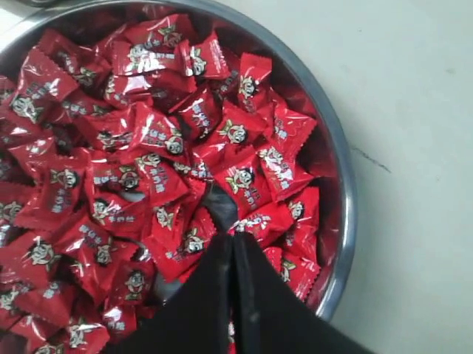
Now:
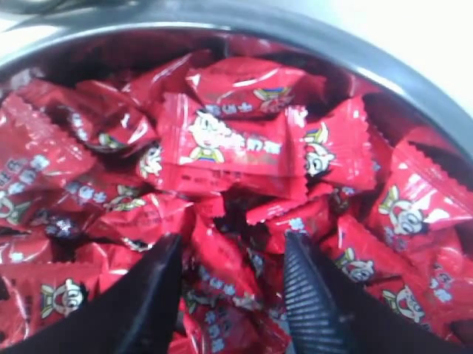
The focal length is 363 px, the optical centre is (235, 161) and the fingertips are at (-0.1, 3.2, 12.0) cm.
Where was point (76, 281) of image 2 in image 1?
[71, 170]
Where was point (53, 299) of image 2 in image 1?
[57, 176]
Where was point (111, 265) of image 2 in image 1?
[93, 158]
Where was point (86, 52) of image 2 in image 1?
[71, 26]
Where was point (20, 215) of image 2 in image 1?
[37, 116]
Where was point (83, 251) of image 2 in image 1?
[75, 150]
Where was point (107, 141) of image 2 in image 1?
[84, 71]
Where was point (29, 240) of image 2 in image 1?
[42, 140]
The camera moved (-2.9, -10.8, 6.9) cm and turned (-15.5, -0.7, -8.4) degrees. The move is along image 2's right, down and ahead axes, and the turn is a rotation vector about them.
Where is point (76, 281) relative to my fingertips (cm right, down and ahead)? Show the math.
In image 1: (71, 170)
Lens distortion: small
Without the rotation = (71, 170) rotated by (15.5, 0.7, 8.4) degrees = (78, 45)
Shift in y = 45 - 281 = -236 px
Pixels from centre = 45 - 161 = -116 px
Depth = (focal length * move down - pixels from centre * move ahead) / shift = (363 * (-10.8) - (-116) * 6.9) / (-236) = (-3920.4 - (-800.4)) / (-236) = -3120 / (-236) = 13.2 cm
Right of the camera = (x - centre x) * depth / focal length = (76 - 235) * 13.2 / 363 = -5.8 cm
Down from the camera = (y - centre y) * depth / focal length = (281 - 161) * 13.2 / 363 = 4.4 cm
Offset = (right, down, depth) - fingertips = (-5.8, 4.4, 13.2) - (-0.1, 3.2, 12.0) = (-5.7, 1.2, 1.2) cm
Between the fingers? no
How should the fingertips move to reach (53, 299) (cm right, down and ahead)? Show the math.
In image 1: (57, 176)
Lens distortion: small
Without the rotation = (57, 176) rotated by (15.5, 0.7, 8.4) degrees = (63, 50)
Shift in y = 50 - 299 = -249 px
Pixels from centre = 50 - 161 = -111 px
Depth = (focal length * move down - pixels from centre * move ahead) / shift = (363 * (-10.8) - (-111) * 6.9) / (-249) = (-3920.4 - (-765.9)) / (-249) = -3154.5 / (-249) = 12.7 cm
Right of the camera = (x - centre x) * depth / focal length = (53 - 235) * 12.7 / 363 = -6.4 cm
Down from the camera = (y - centre y) * depth / focal length = (299 - 161) * 12.7 / 363 = 4.8 cm
Offset = (right, down, depth) - fingertips = (-6.4, 4.8, 12.7) - (-0.1, 3.2, 12.0) = (-6.3, 1.6, 0.7) cm
Between the fingers? no
